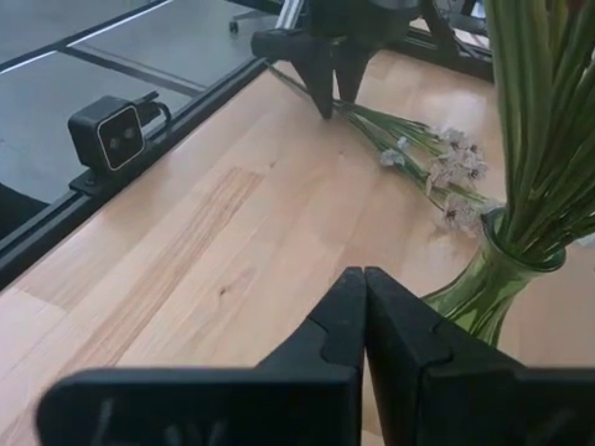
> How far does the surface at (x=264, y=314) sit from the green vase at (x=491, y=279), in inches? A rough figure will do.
6in
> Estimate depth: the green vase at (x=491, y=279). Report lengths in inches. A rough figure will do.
7in
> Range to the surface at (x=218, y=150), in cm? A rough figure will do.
38cm
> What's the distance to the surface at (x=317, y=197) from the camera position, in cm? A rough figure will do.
35cm
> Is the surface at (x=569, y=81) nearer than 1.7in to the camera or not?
No
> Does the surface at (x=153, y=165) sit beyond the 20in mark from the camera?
No
